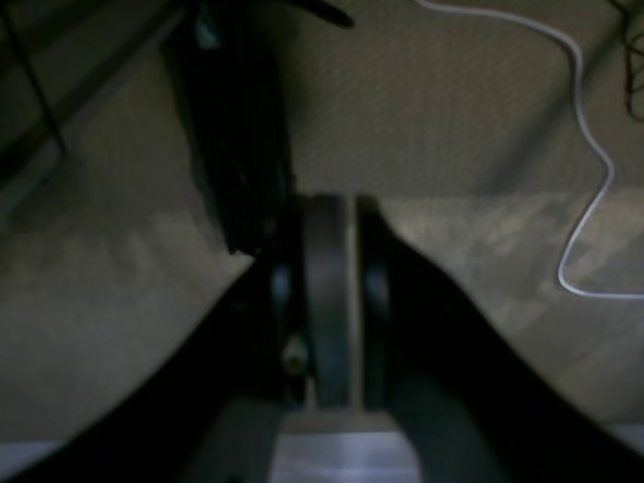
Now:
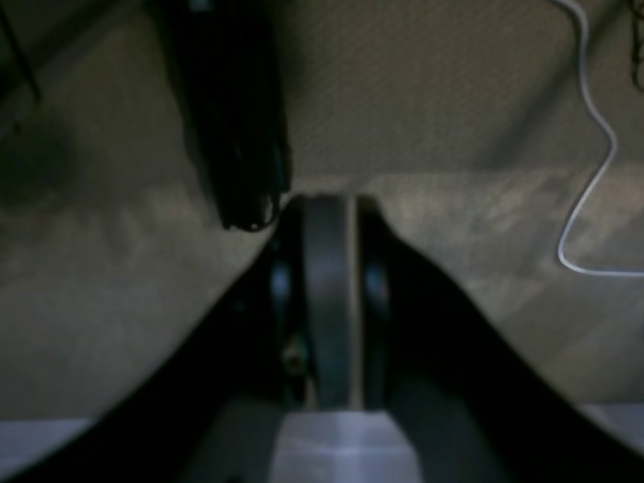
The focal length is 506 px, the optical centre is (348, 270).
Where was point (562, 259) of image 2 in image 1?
[562, 281]
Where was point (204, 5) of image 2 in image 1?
[213, 42]
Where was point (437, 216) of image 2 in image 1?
[438, 239]
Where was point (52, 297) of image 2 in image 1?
[59, 319]
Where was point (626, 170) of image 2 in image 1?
[623, 195]
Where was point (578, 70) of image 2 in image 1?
[573, 100]
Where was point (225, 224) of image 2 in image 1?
[230, 249]
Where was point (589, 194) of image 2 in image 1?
[587, 218]
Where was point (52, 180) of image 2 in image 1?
[63, 206]
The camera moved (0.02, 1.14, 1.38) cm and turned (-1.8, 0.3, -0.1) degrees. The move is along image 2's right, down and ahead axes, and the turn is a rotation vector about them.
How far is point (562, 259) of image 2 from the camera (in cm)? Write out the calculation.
Match in image 1: (562, 281)
Lens distortion: small
Corrected for the turn = (562, 281) rotated by (1.8, -0.3, 0.1) degrees = (559, 265)
Shift in y = 265 - 259 = 6 px, too small to triangulate
Estimated depth ≈ 87.6 cm
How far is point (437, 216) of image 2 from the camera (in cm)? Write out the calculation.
Match in image 1: (438, 239)
Lens distortion: small
Corrected for the turn = (438, 239) rotated by (1.8, -0.3, 0.1) degrees = (436, 223)
Shift in y = 223 - 216 = 7 px, too small to triangulate
Estimated depth ≈ 79.8 cm
